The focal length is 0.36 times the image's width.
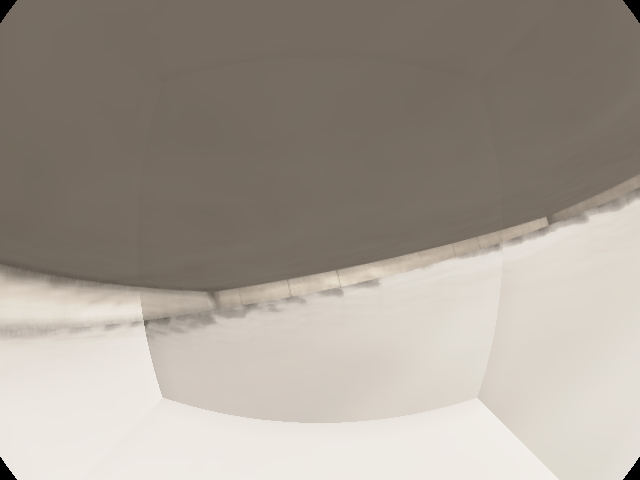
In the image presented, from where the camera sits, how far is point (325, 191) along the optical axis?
0.288 metres

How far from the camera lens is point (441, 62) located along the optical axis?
0.105 meters

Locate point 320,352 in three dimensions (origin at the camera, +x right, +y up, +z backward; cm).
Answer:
(0.0, -4.4, -8.4)

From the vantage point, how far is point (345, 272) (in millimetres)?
1874

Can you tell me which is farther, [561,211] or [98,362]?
[561,211]

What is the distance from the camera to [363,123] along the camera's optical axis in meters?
0.166

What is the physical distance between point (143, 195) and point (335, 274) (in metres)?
1.735

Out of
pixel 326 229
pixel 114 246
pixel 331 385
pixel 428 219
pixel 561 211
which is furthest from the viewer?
pixel 561 211

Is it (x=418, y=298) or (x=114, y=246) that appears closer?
(x=418, y=298)

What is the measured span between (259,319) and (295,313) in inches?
1.84

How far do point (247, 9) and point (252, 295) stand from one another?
6.039ft

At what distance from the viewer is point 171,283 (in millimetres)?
812

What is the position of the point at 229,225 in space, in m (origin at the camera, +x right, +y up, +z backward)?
(-0.136, 0.022, -0.331)

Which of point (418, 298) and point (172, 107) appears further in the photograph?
point (418, 298)

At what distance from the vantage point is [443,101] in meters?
0.144

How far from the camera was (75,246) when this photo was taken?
0.740 feet

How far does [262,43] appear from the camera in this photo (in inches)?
3.27

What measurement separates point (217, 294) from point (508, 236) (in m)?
3.183

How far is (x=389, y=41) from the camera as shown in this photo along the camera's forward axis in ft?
0.298

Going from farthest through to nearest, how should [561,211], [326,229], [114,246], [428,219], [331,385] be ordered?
[561,211] > [428,219] > [326,229] > [114,246] > [331,385]

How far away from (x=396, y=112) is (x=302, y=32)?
3.99 inches

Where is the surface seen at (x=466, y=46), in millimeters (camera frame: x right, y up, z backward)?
(91, 120, -88)

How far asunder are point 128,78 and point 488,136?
0.321 meters
